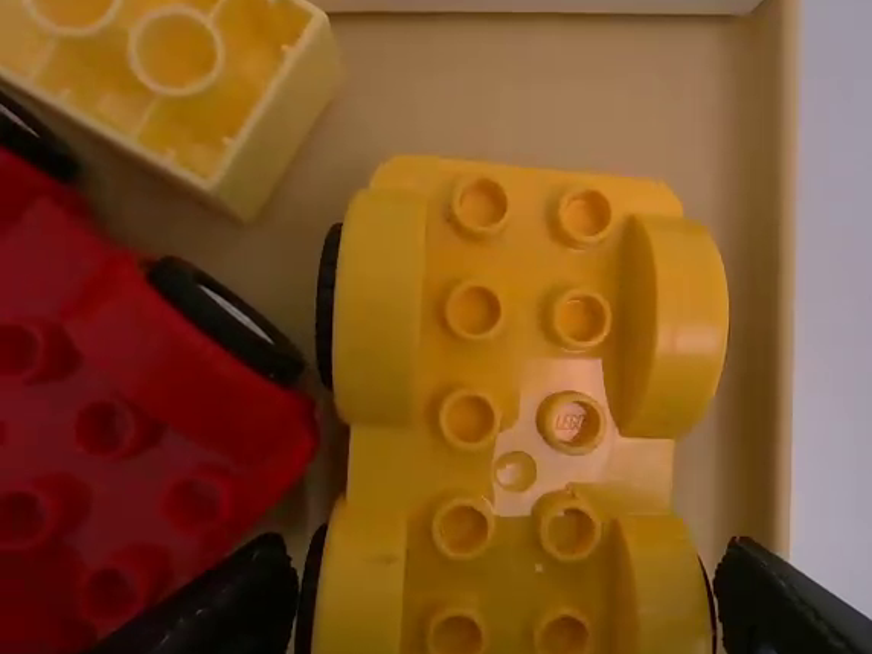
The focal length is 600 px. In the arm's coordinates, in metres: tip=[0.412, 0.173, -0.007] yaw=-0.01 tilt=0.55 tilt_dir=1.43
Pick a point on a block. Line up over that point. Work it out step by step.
Block: pixel (252, 81)
Where the gripper would land: (503, 569)
Gap right in the image ≈ -0.039 m
Gap up in the image ≈ 0.075 m
Image right, in the arm's axes = (cos(yaw), sin(yaw)) = (cos(-0.01), sin(-0.01)) = (1.000, -0.010)
Image up, in the arm's axes = (-sin(yaw), cos(yaw)) = (0.010, 1.000)
Move = gap right × image right + gap up × image up = -0.039 × (1.000, -0.010) + 0.075 × (0.010, 1.000) = (-0.038, 0.075) m
Goal = tip + move = (0.412, 0.173) + (-0.038, 0.075) = (0.374, 0.248) m
Distance to move = √((-0.038)² + 0.075²) = 0.084 m
Lined up before the move (within 0.02 m)? 0.084 ≥ 0.02, so no
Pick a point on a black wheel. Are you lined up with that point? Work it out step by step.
Black wheel: pixel (227, 319)
Where the gripper would land: (503, 569)
Gap right in the image ≈ -0.040 m
Gap up in the image ≈ 0.039 m
Image right, in the arm's axes = (cos(yaw), sin(yaw)) = (cos(-0.01), sin(-0.01)) = (1.000, -0.010)
Image up, in the arm's axes = (-sin(yaw), cos(yaw)) = (0.010, 1.000)
Move = gap right × image right + gap up × image up = -0.040 × (1.000, -0.010) + 0.039 × (0.010, 1.000) = (-0.040, 0.039) m
Goal = tip + move = (0.412, 0.173) + (-0.040, 0.039) = (0.372, 0.212) m
Distance to move = √((-0.040)² + 0.039²) = 0.056 m
Lined up (within 0.02 m)? 0.056 ≥ 0.02, so no
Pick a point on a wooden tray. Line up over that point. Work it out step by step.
Wooden tray: pixel (750, 165)
Where the gripper would land: (503, 569)
Gap right in the image ≈ 0.050 m
Gap up in the image ≈ 0.074 m
Image right, in the arm's axes = (cos(yaw), sin(yaw)) = (cos(-0.01), sin(-0.01)) = (1.000, -0.010)
Image up, in the arm's axes = (-sin(yaw), cos(yaw)) = (0.010, 1.000)
Move = gap right × image right + gap up × image up = 0.050 × (1.000, -0.010) + 0.074 × (0.010, 1.000) = (0.051, 0.073) m
Goal = tip + move = (0.412, 0.173) + (0.051, 0.073) = (0.463, 0.246) m
Distance to move = √(0.051² + 0.073²) = 0.089 m
Lined up before the move (within 0.02 m)? 0.089 ≥ 0.02, so no
